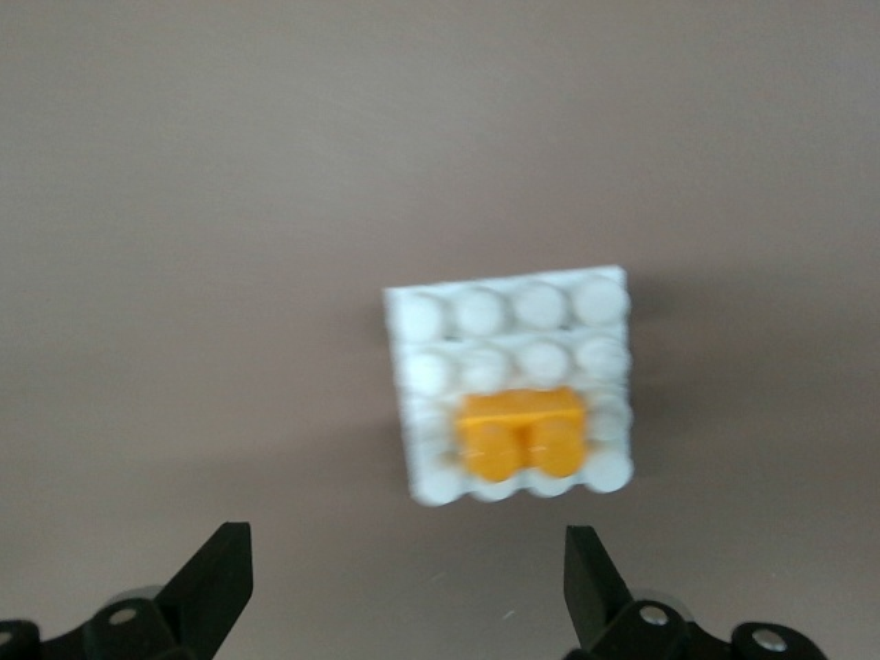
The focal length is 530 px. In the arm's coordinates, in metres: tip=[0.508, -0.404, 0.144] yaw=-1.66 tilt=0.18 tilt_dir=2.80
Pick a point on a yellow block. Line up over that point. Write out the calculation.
Yellow block: at (514, 429)
Spot straight below the gripper: (437, 382)
Error right in the image ~ 0.041 m
Error up in the image ~ -0.016 m
Image right, in the arm's axes = (cos(yaw), sin(yaw)) = (cos(-1.66), sin(-1.66)) = (-0.089, -0.996)
Image up, in the arm's axes = (-sin(yaw), cos(yaw)) = (0.996, -0.089)
Move = error right * image right + error up * image up = 0.041 * (-0.089, -0.996) + (-0.016) * (0.996, -0.089) = (-0.020, -0.039) m
Goal = tip + move = (0.508, -0.404) + (-0.020, -0.039) = (0.488, -0.443) m
Length of the move = sqrt((-0.020)**2 + (-0.039)**2) = 0.044 m
Lined up to begin with (within 0.02 m)? 0.044 >= 0.02, so no
